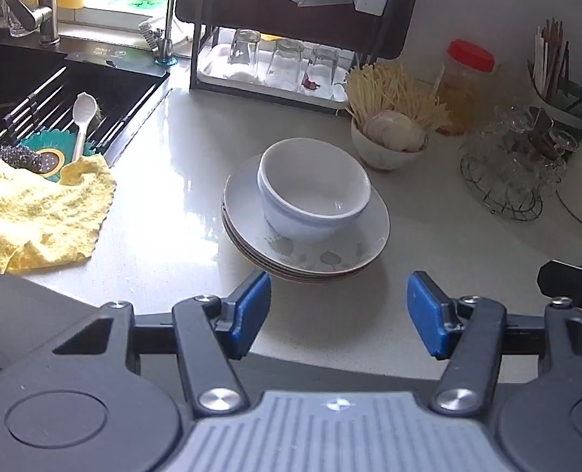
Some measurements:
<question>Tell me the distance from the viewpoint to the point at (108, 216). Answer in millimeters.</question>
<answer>443 millimetres.</answer>
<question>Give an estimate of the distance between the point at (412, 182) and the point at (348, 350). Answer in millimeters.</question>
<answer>309 millimetres.</answer>
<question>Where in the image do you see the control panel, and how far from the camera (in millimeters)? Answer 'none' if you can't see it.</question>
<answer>none</answer>
